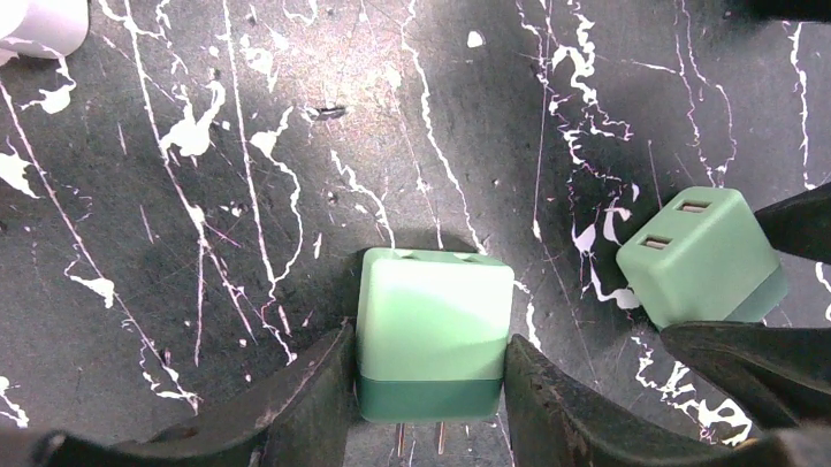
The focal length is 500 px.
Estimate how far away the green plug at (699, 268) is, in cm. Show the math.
Real size ≈ 4.4 cm
Endpoints: (643, 304), (761, 230)
Apparent size = √((761 - 643)² + (304 - 230)²) = 139 px
Distance from the camera = focal length × real size / apparent size = 500 × 4.4 / 139 = 15.8 cm
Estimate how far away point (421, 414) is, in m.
0.137
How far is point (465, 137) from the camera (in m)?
0.150
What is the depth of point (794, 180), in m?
0.194
